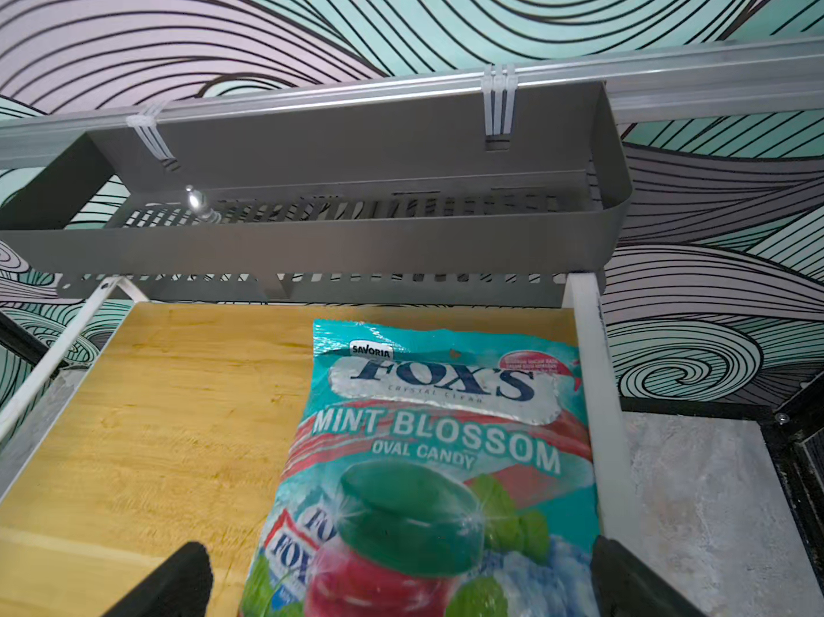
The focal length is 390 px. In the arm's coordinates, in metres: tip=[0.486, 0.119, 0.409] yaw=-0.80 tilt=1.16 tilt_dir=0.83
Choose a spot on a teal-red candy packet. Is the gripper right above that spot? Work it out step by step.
Teal-red candy packet: at (439, 431)
Spot straight below the gripper: (405, 585)
Error right in the image ≈ 0.014 m
Error up in the image ≈ 0.045 m
Image right, in the arm's axes = (cos(yaw), sin(yaw)) = (cos(-0.80), sin(-0.80)) = (0.697, -0.717)
Image up, in the arm's axes = (-sin(yaw), cos(yaw)) = (0.717, 0.697)
Move = error right × image right + error up × image up = 0.014 × (0.697, -0.717) + 0.045 × (0.717, 0.697) = (0.042, 0.021) m
Target = tip + move = (0.486, 0.119) + (0.042, 0.021) = (0.528, 0.140) m
Length of the move = √(0.042² + 0.021²) = 0.047 m
Lined up (within 0.02 m)? 0.047 ≥ 0.02, so no
